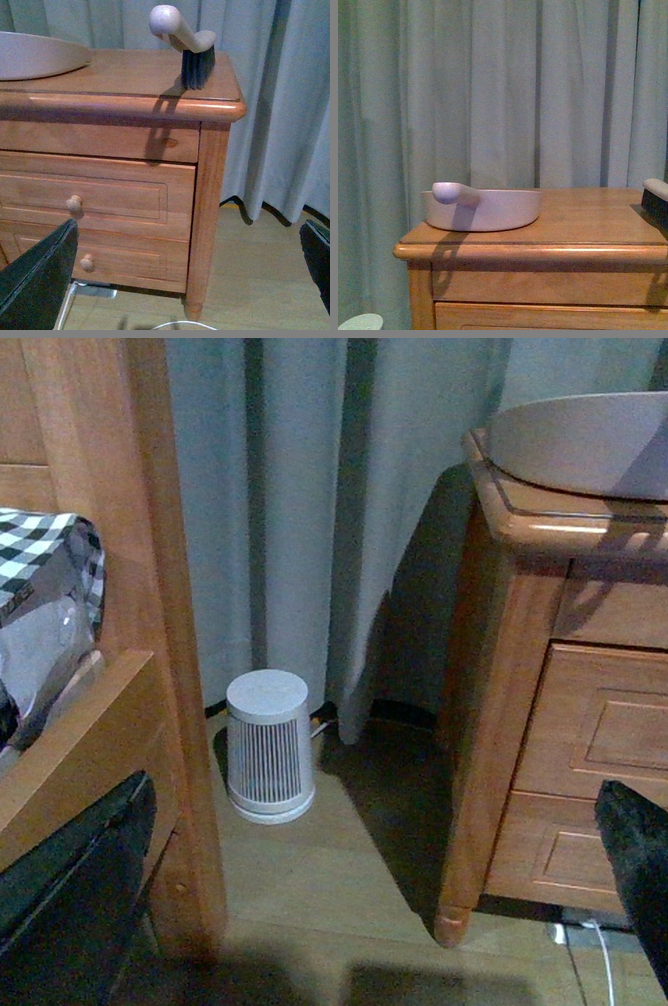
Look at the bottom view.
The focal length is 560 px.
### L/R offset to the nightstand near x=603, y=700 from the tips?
204mm to the right

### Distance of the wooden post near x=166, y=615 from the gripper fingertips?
around 328mm

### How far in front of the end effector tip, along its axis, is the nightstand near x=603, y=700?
around 280mm

